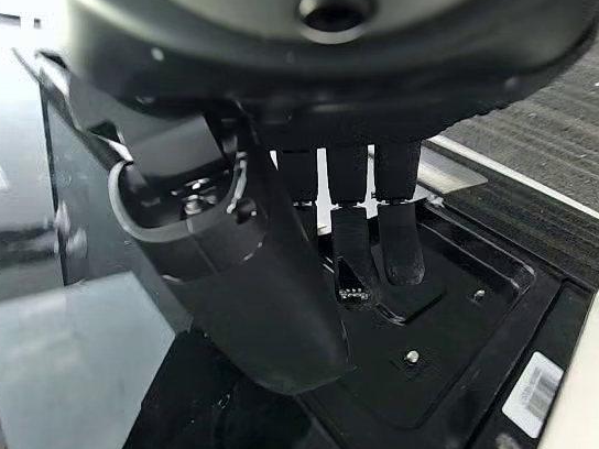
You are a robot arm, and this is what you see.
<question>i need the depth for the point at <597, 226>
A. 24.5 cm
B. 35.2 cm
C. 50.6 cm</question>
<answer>B</answer>
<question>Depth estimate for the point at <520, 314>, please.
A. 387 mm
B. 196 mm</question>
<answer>B</answer>
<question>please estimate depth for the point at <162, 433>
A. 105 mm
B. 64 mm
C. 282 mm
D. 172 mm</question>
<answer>A</answer>
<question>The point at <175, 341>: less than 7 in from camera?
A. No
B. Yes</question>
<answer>B</answer>
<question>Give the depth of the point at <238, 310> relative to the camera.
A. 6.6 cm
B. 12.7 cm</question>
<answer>A</answer>
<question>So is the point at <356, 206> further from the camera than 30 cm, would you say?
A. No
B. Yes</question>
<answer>A</answer>
